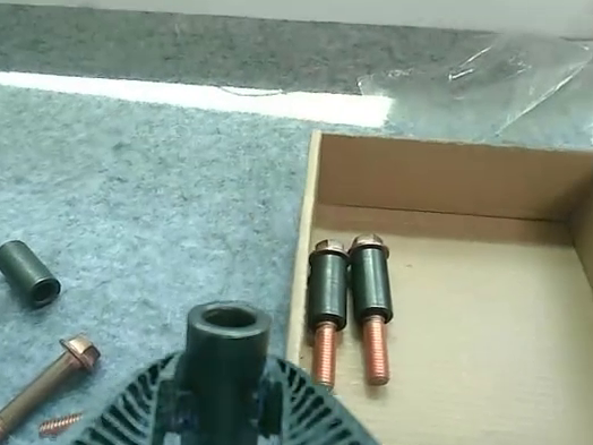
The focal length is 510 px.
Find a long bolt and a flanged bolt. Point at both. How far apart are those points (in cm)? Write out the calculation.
Long bolt: pixel (80, 356), depth ≈ 21.8 cm
Flanged bolt: pixel (371, 305), depth ≈ 22.9 cm
Difference in the image plane ≈ 12.8 cm
Depth difference = 22.9 - 21.8 = 1.1 cm
Distance = √(difference in the image plane² + depth difference²) = √(12.8² + 1.1²) = 12.8 cm
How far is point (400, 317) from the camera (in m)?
0.24
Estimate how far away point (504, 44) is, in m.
0.38
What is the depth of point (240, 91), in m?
0.36
